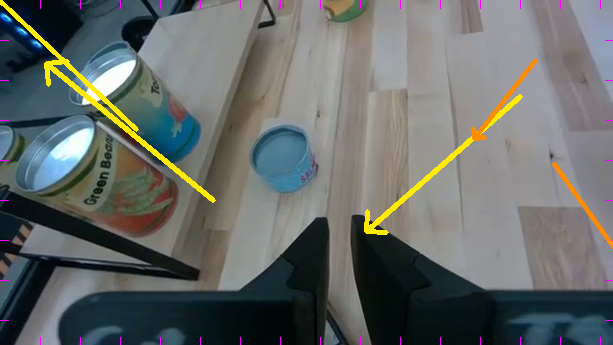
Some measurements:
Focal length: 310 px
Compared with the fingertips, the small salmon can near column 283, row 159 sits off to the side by 4 centimeters to the left.
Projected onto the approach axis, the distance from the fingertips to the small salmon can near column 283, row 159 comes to 21 centimeters.
